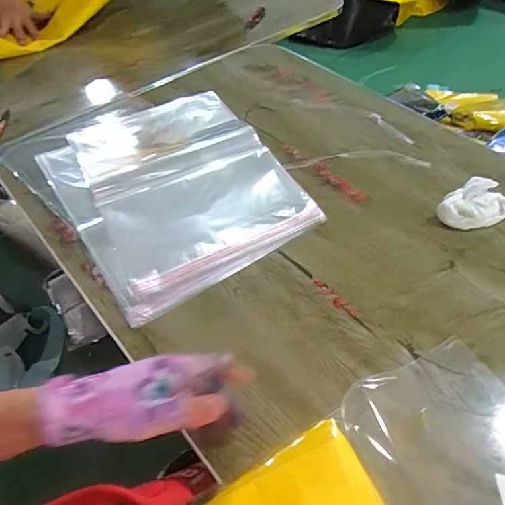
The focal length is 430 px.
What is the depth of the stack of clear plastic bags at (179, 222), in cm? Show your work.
Endpoints: (81, 241), (259, 138)
Actual size ≈ 30.3 cm
Size in pixels = √((259 − 81)² + (241 − 138)²) = 206 px
Distance from the camera = focal length × actual size / size in pixels = 430 × 30.3 / 206 = 63.2 cm
